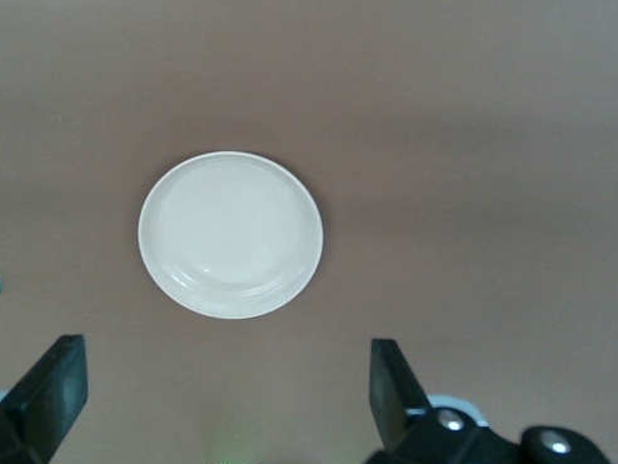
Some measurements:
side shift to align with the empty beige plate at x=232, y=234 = Left: 2.2 centimeters.
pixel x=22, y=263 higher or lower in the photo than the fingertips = Higher.
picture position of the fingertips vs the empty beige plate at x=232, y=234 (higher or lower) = Lower.
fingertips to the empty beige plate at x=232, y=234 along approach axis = 37.5 centimeters.
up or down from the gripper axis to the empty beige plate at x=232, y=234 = Down.
